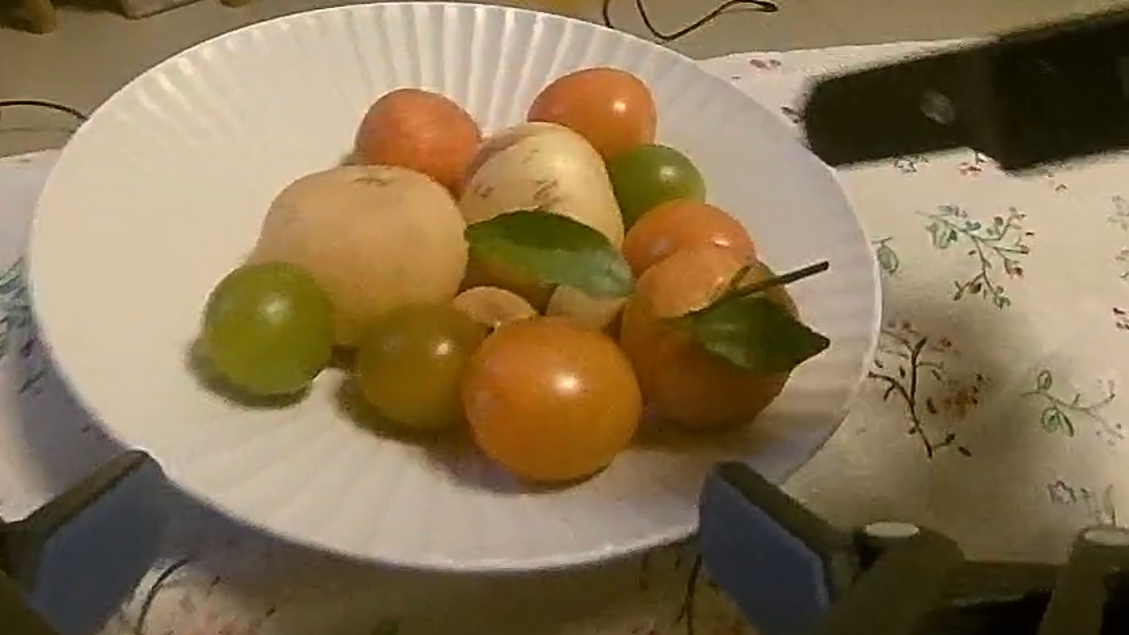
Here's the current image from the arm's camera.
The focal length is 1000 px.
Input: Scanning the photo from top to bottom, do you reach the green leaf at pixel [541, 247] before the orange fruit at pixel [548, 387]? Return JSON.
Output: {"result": "yes"}
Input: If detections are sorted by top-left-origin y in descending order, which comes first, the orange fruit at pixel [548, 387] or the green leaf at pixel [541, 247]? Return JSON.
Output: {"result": "the orange fruit"}
